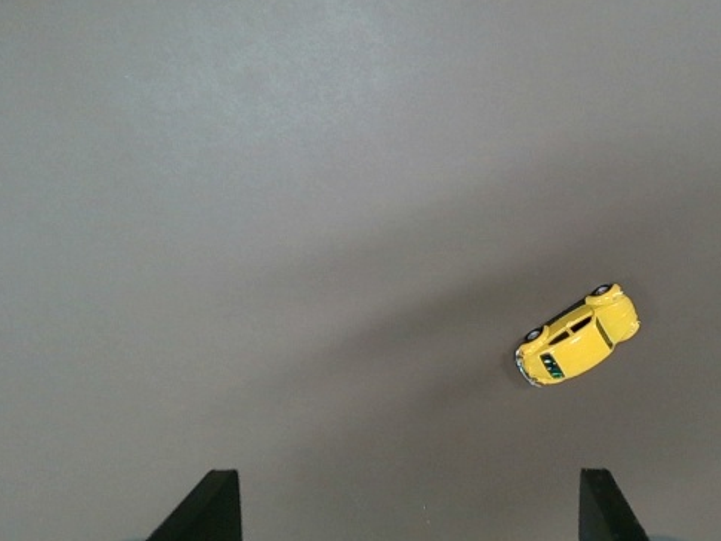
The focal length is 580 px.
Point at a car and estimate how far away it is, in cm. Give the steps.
Location: (577, 338)
Opposite edges: (523, 375), (632, 303)
Apparent size = sqrt((632 - 523)^2 + (375 - 303)^2) = 131 px
Physical size: about 11.0 cm
Depth = focal length * physical size / apparent size = 580 * 11.0 / 131 = 48.7 cm
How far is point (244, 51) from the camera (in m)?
0.416
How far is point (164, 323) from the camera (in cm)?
44.9
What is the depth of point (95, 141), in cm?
41.5
